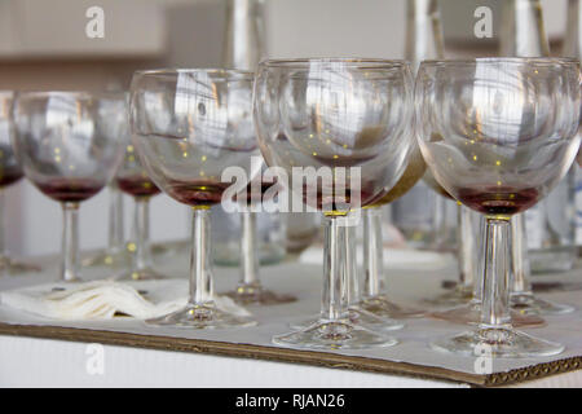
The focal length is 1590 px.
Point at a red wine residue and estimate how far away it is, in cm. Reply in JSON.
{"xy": [498, 199], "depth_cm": 72.4}
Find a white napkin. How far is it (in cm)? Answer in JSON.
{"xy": [391, 258], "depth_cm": 105.2}
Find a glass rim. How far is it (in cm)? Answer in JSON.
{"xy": [335, 61], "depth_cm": 72.0}
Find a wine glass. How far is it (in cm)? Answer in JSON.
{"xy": [334, 162], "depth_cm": 72.1}
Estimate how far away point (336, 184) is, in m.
0.729
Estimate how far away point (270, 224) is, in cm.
104.9
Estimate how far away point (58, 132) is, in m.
0.900
